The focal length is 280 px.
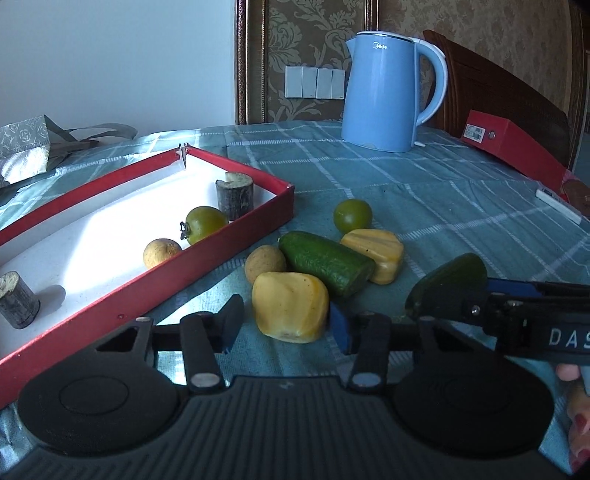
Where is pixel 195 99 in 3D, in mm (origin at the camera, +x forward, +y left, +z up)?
(625, 235, 351)

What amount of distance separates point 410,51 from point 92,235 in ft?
1.816

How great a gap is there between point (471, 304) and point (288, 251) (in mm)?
120

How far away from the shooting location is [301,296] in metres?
0.141

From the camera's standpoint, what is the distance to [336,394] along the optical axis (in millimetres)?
55

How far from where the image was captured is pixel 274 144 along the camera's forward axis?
0.458 metres

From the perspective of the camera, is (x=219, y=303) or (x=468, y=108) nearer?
(x=219, y=303)

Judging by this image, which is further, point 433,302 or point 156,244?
point 156,244

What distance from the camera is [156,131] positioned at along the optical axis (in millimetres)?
645

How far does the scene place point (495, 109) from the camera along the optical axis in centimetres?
81.5

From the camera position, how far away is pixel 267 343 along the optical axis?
14.8 cm

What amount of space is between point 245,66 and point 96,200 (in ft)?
1.661

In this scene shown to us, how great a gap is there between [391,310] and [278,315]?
0.080 meters

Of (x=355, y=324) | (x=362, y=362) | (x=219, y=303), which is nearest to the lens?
(x=362, y=362)

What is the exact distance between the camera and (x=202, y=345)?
78 mm

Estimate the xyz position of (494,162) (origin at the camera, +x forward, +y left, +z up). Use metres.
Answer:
(0.508, -0.502, 0.175)

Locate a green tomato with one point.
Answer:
(205, 223)

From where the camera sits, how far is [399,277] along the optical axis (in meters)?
0.196
